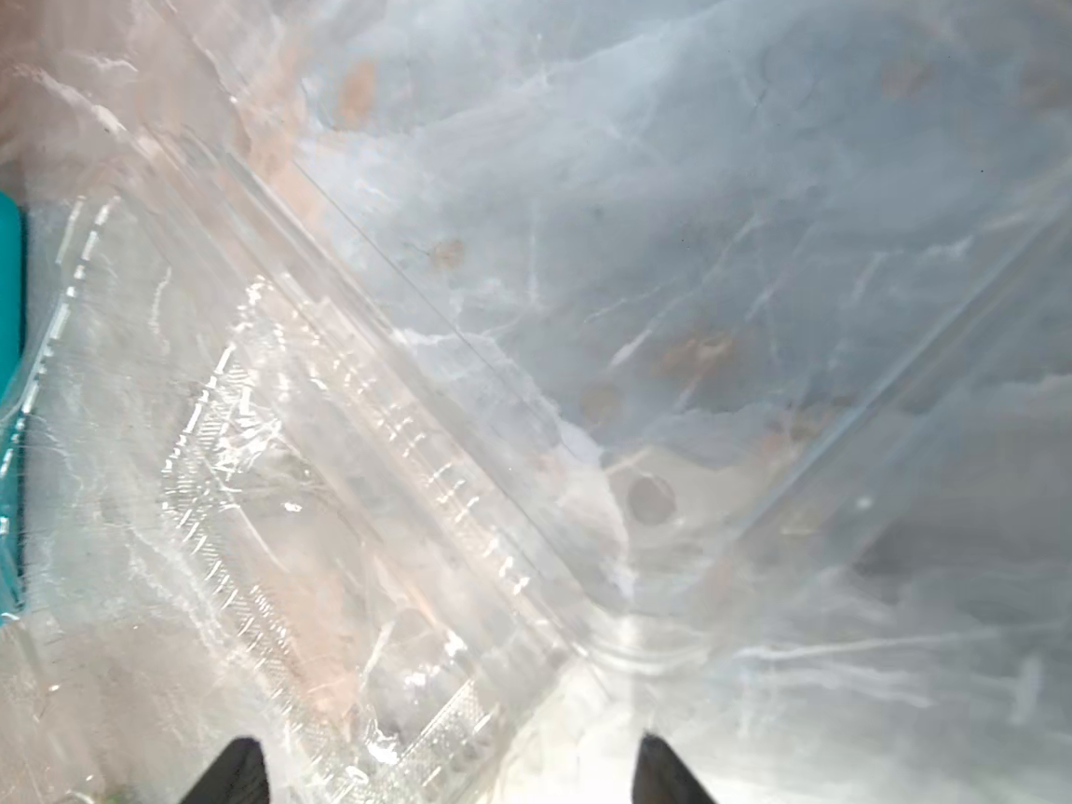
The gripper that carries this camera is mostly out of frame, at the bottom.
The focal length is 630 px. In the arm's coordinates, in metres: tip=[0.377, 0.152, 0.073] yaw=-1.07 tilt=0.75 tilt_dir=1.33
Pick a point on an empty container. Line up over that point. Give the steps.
Empty container: pixel (343, 548)
Going straight down, the gripper lands at: (596, 656)
Offset right in the image ≈ -0.080 m
Offset up in the image ≈ 0.015 m
Image right, in the arm's axes = (cos(yaw), sin(yaw)) = (cos(-1.07), sin(-1.07)) = (0.480, -0.877)
Image up, in the arm's axes = (-sin(yaw), cos(yaw)) = (0.877, 0.480)
Move = offset right · image right + offset up · image up = -0.080 · (0.480, -0.877) + 0.015 · (0.877, 0.480) = (-0.025, 0.077) m
New position = tip + move = (0.377, 0.152) + (-0.025, 0.077) = (0.352, 0.229) m
Length of the move = √((-0.025)² + 0.077²) = 0.081 m
Lined up before moving (within 0.02 m)? 0.081 ≥ 0.02, so no
